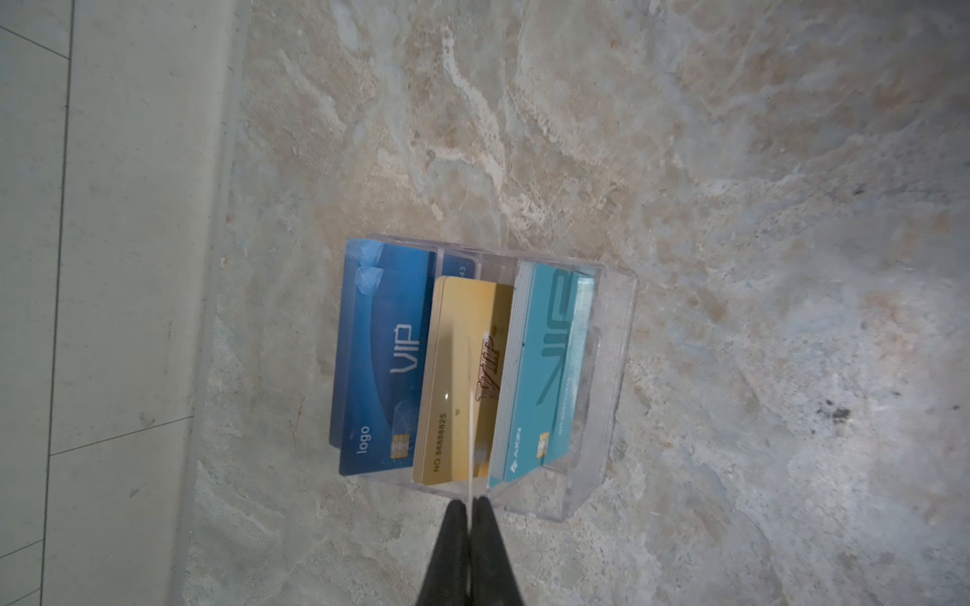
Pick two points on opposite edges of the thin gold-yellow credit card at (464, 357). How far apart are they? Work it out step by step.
True size ≈ 8.4 cm
Edge pixels: (448, 481), (475, 280)
Size in the image = √((475 − 448)² + (481 − 280)²) = 203 px
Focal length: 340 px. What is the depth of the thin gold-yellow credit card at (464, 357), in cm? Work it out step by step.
Distance = focal length × true size / size in the image = 340 × 8.4 / 203 = 14.1 cm
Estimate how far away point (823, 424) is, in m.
0.15
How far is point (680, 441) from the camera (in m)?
0.17
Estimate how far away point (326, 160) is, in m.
0.23
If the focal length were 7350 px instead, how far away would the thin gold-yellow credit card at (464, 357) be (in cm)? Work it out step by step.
Distance = focal length × true size / size in the image = 7350 × 8.4 / 203 = 304.1 cm
